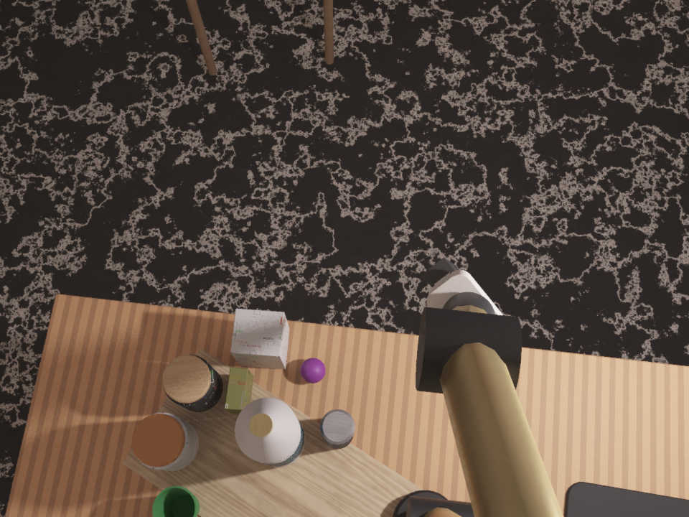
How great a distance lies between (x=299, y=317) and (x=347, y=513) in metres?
1.05

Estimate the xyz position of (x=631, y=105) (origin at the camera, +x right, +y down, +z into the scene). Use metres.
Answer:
(0.921, -0.491, 2.486)

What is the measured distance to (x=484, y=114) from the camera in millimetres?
2474

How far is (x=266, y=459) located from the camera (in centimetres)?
106.0

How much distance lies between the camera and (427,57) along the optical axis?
99.71 inches

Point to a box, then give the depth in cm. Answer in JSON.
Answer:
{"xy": [238, 390], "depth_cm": 123.6}

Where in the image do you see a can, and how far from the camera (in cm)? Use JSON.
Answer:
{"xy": [337, 429], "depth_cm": 117.4}

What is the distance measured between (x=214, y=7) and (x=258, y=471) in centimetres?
178.2

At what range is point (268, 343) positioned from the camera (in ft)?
3.99

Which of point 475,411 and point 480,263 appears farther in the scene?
point 480,263

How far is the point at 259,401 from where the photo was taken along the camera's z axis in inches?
42.43

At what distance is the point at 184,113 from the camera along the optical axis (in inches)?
97.25

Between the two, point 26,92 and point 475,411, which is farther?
point 26,92

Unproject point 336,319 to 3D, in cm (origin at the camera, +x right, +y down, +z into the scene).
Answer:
(-2.4, 18.0, 228.0)

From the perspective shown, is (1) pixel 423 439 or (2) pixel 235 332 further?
(1) pixel 423 439

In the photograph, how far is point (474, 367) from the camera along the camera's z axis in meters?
0.66

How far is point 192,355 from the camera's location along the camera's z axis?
3.988 ft

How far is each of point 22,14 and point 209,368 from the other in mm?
1871

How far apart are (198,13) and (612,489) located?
165.1cm
